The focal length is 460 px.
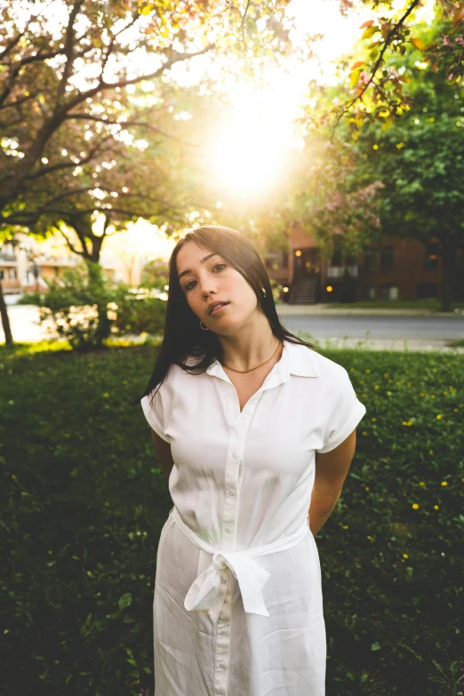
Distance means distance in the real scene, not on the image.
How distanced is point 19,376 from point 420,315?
18.1 metres

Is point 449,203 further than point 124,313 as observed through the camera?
Yes

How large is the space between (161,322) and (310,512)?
28.9ft

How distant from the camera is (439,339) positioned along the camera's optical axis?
13.1m

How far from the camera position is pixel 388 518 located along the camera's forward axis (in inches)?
155

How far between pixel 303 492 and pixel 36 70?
691cm

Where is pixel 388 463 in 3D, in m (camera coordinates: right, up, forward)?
(1.60, -1.18, 4.65)

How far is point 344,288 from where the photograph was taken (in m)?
33.9

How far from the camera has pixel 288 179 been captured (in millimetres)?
5926

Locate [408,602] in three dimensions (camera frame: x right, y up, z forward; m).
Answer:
(1.21, -1.75, 3.14)

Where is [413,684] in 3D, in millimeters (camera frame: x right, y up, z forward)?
(1045, -1932, 2621)

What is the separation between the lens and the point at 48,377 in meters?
8.30

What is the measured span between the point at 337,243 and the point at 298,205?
4.27ft

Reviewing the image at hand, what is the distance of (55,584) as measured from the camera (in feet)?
11.0

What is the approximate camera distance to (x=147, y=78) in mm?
5117

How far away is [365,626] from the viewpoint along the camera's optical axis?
2980 millimetres

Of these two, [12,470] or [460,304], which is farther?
[460,304]

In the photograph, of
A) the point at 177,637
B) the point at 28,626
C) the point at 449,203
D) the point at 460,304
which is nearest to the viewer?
the point at 177,637

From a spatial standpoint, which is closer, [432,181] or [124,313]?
[124,313]

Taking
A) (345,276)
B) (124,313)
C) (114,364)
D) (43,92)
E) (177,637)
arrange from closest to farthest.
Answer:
(177,637) < (43,92) < (114,364) < (124,313) < (345,276)

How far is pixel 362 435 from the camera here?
517cm

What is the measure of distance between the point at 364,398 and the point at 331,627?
351 centimetres

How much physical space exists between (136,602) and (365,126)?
18142mm
